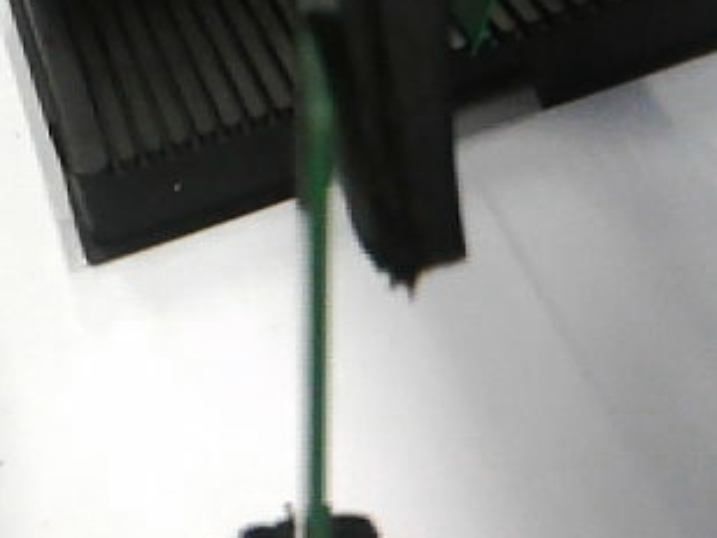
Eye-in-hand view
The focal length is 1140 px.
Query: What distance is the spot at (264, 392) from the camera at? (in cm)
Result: The camera is 36.9 centimetres from the spot at (264, 392).
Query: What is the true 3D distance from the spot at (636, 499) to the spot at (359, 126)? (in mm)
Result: I get 261 millimetres.
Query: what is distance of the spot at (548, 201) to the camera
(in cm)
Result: Roughly 40.5 centimetres.
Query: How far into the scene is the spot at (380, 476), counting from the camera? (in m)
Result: 0.349 metres, roughly.
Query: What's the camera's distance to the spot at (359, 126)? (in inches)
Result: Somewhere near 4.2 inches.
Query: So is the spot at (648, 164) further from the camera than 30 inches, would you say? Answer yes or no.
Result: No.
